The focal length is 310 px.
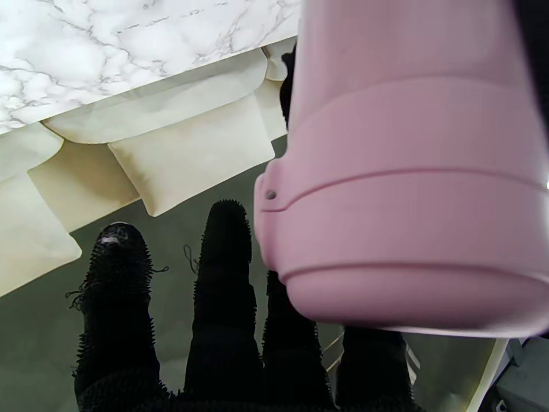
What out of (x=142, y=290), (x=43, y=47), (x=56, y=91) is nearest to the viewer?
(x=142, y=290)

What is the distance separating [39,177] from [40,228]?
8.0 cm

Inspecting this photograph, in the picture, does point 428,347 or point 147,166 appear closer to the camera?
point 147,166

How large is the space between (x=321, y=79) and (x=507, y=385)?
8.285 feet

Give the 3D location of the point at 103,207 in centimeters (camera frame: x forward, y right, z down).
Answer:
(53.3, -28.6, 0.3)

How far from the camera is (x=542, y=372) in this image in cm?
178.8

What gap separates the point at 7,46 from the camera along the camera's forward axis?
0.796ft

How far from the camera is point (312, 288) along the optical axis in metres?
0.068

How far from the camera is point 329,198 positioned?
0.068 m

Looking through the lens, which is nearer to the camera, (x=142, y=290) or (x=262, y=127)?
(x=142, y=290)

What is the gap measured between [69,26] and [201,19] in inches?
5.41

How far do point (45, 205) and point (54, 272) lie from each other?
0.103 metres

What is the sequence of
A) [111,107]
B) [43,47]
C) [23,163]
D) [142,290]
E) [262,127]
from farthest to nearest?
[262,127]
[111,107]
[23,163]
[43,47]
[142,290]

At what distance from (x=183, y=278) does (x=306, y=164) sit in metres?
0.564

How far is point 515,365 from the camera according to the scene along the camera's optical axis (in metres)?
1.890

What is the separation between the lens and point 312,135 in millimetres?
76

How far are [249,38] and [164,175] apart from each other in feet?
0.945

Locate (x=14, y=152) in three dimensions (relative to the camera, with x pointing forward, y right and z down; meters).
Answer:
(0.469, -0.381, -0.078)

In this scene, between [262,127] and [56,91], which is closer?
[56,91]

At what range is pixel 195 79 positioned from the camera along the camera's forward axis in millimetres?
623

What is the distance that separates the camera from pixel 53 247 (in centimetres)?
48.5

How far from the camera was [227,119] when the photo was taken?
0.667 metres

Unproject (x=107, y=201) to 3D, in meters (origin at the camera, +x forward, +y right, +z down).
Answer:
(0.539, -0.281, -0.007)
